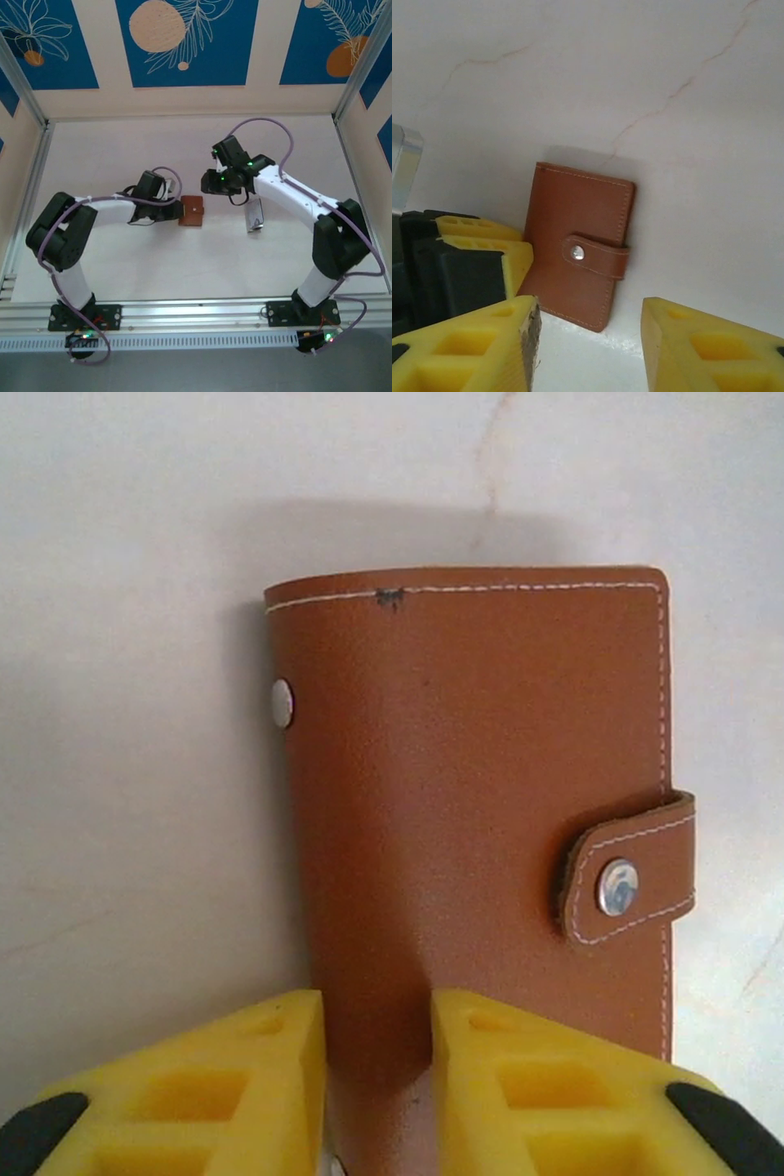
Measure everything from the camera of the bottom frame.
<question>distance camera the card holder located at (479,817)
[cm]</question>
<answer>9.3 centimeters or so.</answer>
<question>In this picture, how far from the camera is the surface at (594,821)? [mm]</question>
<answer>108 millimeters.</answer>
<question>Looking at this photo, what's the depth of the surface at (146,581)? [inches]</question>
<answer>Close to 3.2 inches.</answer>
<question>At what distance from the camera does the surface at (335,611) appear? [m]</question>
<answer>Approximately 0.080 meters.</answer>
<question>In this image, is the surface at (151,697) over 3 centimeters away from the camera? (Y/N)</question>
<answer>Y.</answer>
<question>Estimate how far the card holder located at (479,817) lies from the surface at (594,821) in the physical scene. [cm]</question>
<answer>Looks like 2.6 centimeters.</answer>
